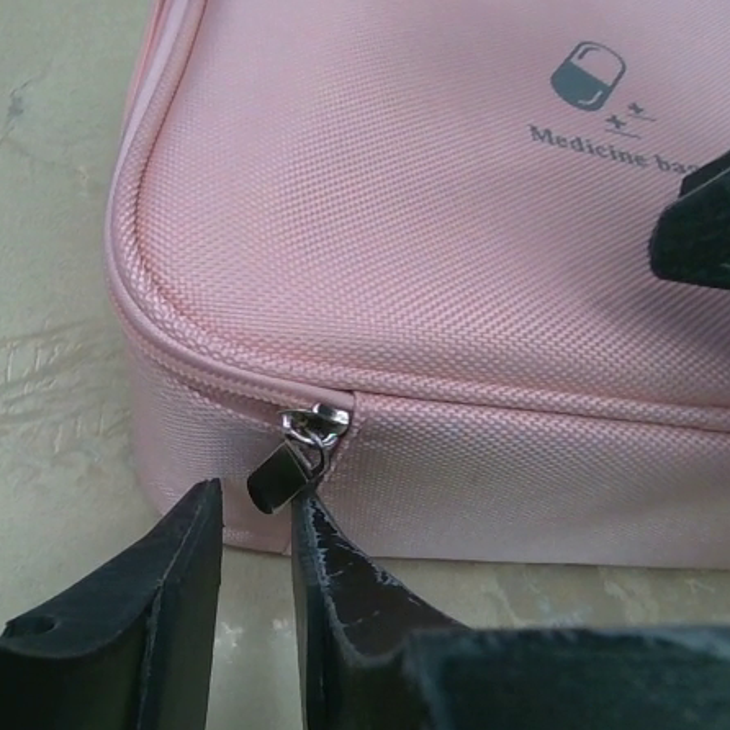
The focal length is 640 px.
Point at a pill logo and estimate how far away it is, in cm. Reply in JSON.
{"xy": [590, 74], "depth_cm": 18.6}
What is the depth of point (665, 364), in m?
0.128
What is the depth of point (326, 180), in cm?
13.9
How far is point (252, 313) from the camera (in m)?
0.119
